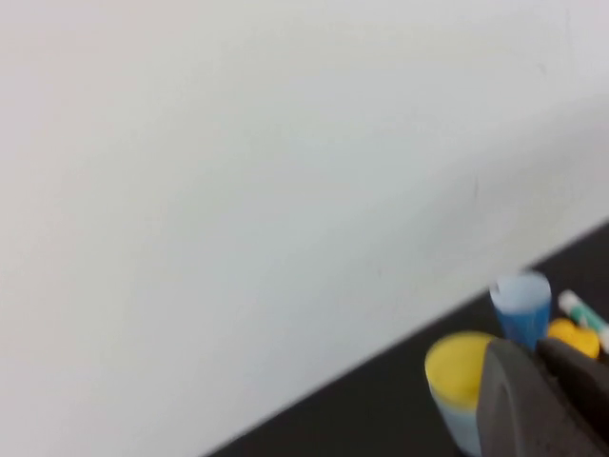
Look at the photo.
1. What distance is pixel [92, 87] from the camera at? Answer in a sentence.
Pixel [92, 87] sits about 418 mm away.
2. Estimate depth: pixel [272, 314]. Tell me briefly.
Close to 575 mm.
3. distance from pixel [166, 228] to pixel [272, 314]? Tell me briefly.
Roughly 147 mm.
